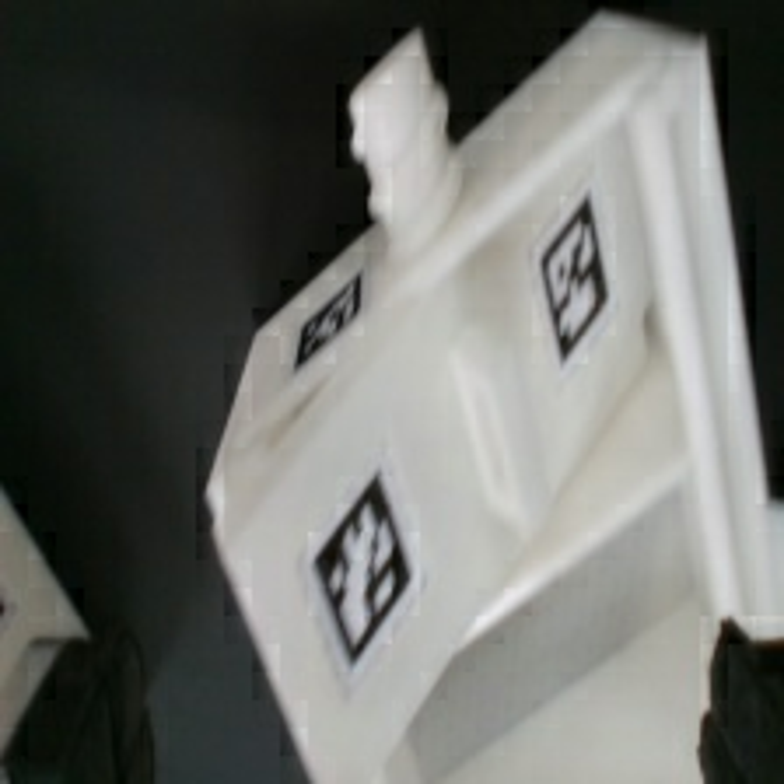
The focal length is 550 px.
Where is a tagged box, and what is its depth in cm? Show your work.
Pixel: (439, 421)
Edges: (222, 444), (755, 385)
Size in the image = √((755 - 222)² + (444 - 385)²) = 536 px
True size ≈ 13.2 cm
Distance from the camera = focal length × true size / size in the image = 550 × 13.2 / 536 = 13.5 cm
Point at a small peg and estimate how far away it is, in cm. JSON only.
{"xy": [404, 134], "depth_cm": 13.5}
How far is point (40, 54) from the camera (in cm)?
16.2
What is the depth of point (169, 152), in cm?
17.0
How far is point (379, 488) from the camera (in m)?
0.135
